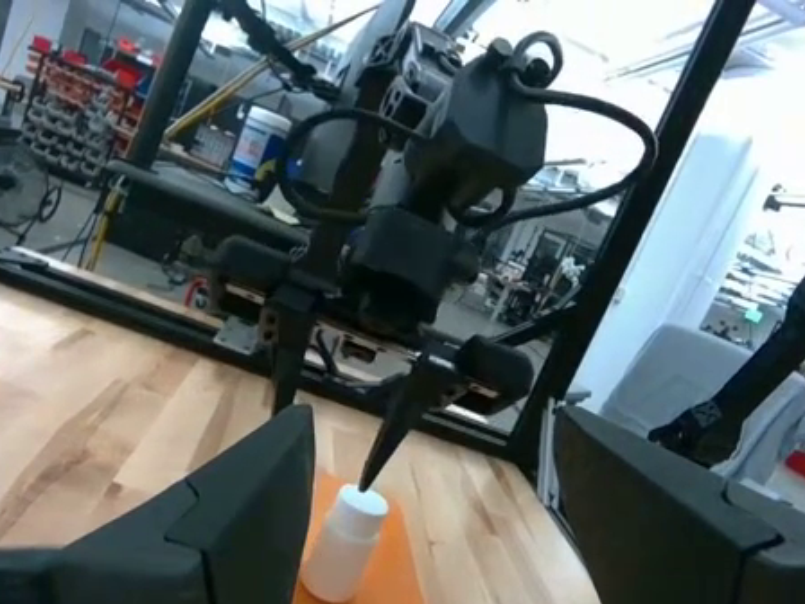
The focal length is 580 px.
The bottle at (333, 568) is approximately 37 millimetres in width.
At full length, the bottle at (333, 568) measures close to 79 millimetres.
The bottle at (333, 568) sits 393 millimetres from the camera.
